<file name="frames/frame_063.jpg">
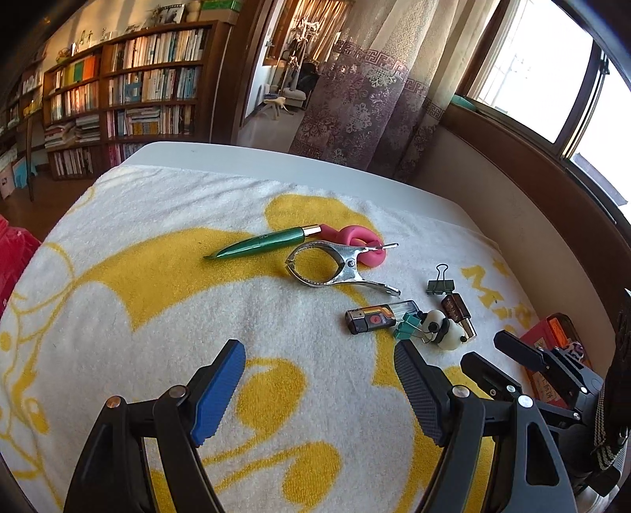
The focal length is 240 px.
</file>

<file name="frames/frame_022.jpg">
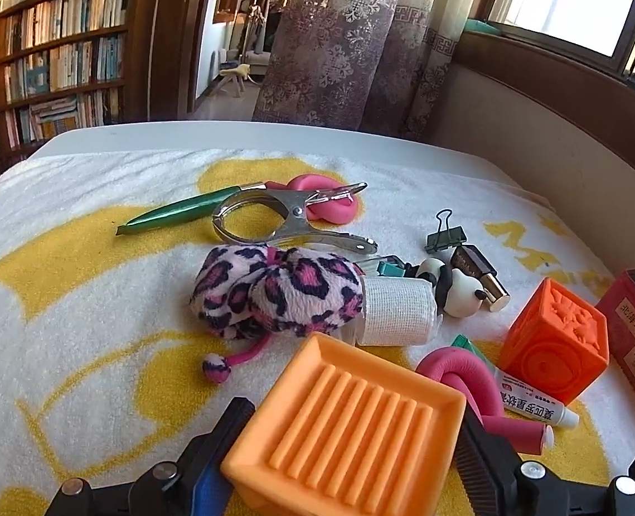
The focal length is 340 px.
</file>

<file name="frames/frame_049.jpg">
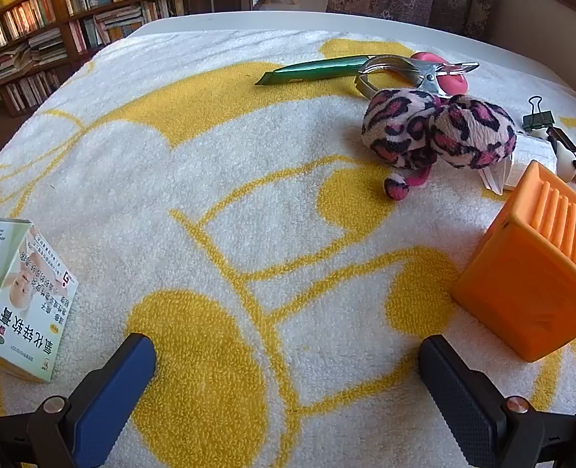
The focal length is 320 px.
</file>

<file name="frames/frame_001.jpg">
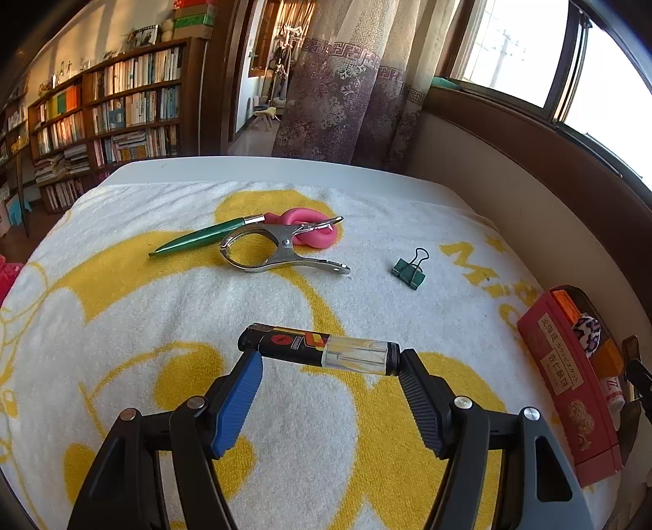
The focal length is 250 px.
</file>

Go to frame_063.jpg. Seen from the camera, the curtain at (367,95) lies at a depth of 52 cm.
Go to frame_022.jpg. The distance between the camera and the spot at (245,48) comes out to 340 cm.
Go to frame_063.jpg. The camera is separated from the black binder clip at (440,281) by 26 cm.
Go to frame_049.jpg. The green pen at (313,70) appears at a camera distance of 23 cm.
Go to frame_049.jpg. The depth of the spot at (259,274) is 13 cm.
